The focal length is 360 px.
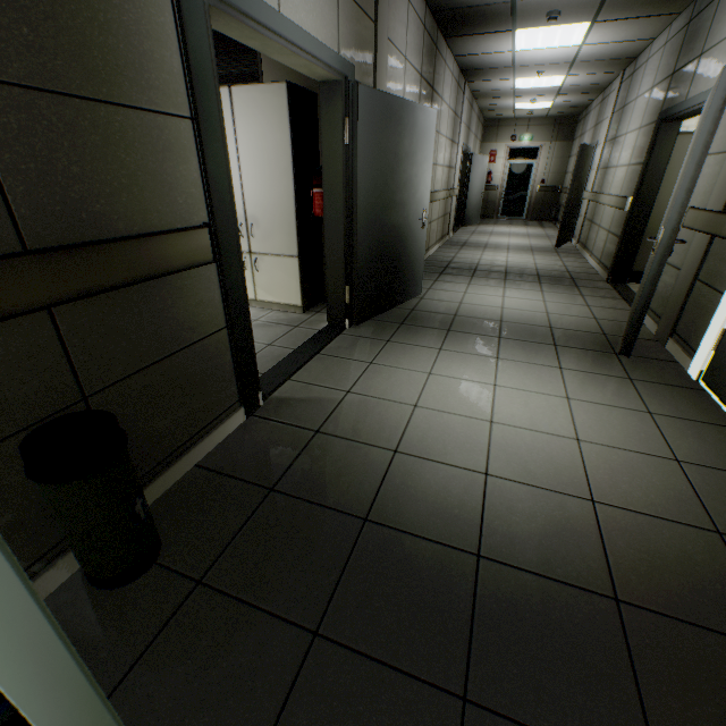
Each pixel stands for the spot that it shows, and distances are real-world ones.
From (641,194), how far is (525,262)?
6.88 feet

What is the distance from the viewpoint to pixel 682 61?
4.30 meters

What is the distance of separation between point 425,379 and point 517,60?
276 inches

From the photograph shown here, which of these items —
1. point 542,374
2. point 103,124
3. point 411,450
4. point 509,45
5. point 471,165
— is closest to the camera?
point 103,124

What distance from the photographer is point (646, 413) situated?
2.46 m

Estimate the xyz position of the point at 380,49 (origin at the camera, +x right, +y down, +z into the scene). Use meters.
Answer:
(0.16, -2.87, 3.32)

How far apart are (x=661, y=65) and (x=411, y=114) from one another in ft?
13.9

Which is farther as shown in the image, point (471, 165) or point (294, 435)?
point (471, 165)

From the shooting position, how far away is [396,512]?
1.71 m

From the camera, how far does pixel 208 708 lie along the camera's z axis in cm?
107

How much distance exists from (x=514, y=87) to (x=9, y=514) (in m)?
11.1

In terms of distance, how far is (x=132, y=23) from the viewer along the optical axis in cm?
130

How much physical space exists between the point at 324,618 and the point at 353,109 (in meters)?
3.38

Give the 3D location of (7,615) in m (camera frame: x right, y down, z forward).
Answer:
(-0.49, 0.35, 0.50)

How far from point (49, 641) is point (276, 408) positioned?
74.8 inches

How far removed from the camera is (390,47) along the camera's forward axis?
3621 millimetres

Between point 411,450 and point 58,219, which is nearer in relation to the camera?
point 58,219

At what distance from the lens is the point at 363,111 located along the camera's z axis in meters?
2.97

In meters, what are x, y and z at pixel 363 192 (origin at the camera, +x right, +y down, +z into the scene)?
(0.01, -1.53, 3.25)

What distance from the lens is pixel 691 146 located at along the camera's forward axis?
291 cm

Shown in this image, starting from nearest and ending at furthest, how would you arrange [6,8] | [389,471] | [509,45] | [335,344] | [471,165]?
[6,8], [389,471], [335,344], [509,45], [471,165]

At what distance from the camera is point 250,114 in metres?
3.36

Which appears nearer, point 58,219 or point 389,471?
point 58,219
